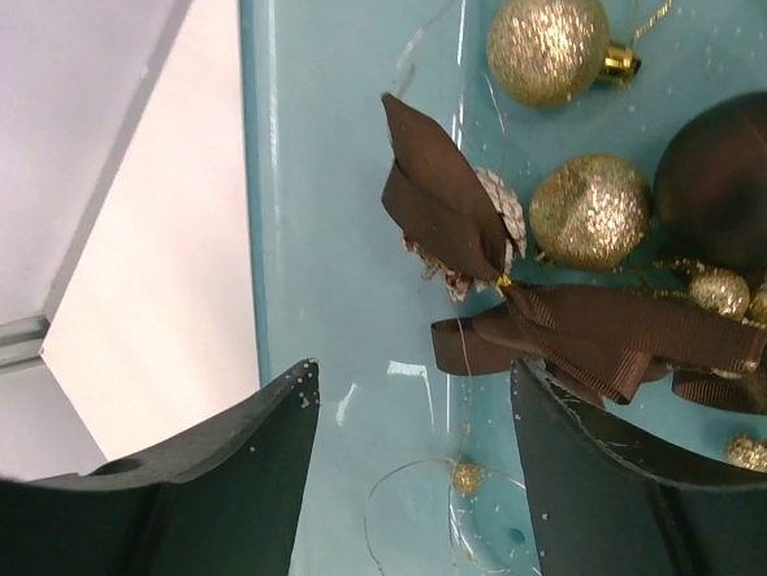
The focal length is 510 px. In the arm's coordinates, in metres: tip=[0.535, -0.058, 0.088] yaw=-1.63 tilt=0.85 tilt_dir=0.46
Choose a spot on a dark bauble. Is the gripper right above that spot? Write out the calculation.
Dark bauble: at (744, 176)
Spot straight below the gripper: (476, 338)
Gap right in the image ≈ 0.080 m
Gap up in the image ≈ 0.054 m
Image right, in the arm's axes = (cos(yaw), sin(yaw)) = (cos(-1.63), sin(-1.63)) = (-0.059, -0.998)
Image up, in the arm's axes = (-sin(yaw), cos(yaw)) = (0.998, -0.059)
Move = gap right × image right + gap up × image up = 0.080 × (-0.059, -0.998) + 0.054 × (0.998, -0.059) = (0.049, -0.083) m
New position = tip + move = (0.535, -0.058) + (0.049, -0.083) = (0.584, -0.141) m
Distance to move = √(0.049² + (-0.083)²) = 0.096 m
Lined up (within 0.02 m)? 0.096 ≥ 0.02, so no
